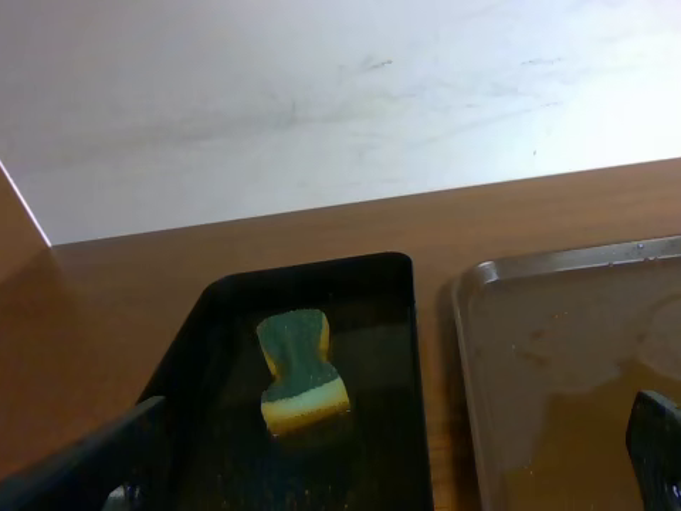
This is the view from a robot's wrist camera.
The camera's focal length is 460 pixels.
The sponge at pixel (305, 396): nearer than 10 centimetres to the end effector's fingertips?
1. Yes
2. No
2
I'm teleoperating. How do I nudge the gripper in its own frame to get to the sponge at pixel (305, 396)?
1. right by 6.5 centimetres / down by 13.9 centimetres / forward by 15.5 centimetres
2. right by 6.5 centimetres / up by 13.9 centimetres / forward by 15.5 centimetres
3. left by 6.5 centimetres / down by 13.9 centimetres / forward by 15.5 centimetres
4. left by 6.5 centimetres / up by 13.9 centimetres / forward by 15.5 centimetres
3
